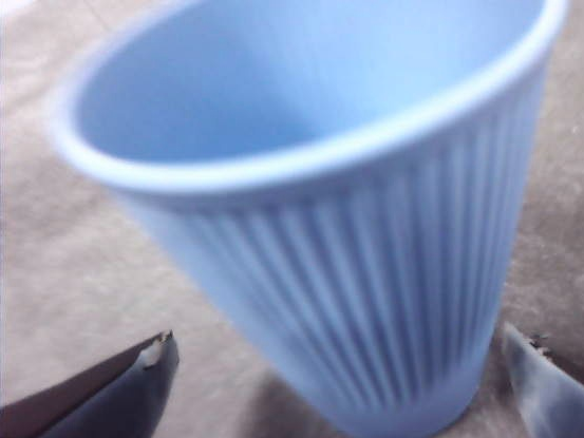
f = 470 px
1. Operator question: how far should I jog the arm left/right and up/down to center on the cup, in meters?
0.003 metres left; 0.064 metres up.
